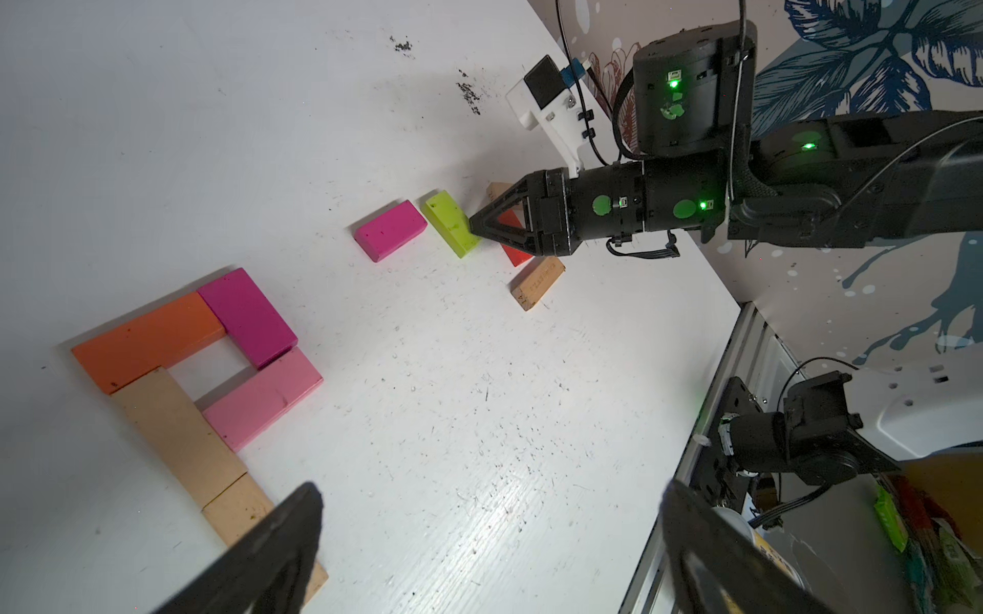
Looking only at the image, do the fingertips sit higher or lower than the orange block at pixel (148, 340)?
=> lower
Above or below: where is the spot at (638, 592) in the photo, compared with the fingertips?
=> below
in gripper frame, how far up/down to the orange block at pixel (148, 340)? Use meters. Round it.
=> 0.02 metres down
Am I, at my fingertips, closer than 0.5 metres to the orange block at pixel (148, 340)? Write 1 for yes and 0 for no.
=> 1
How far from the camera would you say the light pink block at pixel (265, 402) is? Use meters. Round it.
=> 0.21 metres
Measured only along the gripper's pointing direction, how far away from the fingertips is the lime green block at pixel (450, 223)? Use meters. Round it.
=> 0.27 metres
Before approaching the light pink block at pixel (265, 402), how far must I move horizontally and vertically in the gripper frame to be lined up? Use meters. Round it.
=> 0.14 metres left; 0.06 metres down
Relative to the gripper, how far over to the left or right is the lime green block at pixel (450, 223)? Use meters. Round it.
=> 0.04 metres left
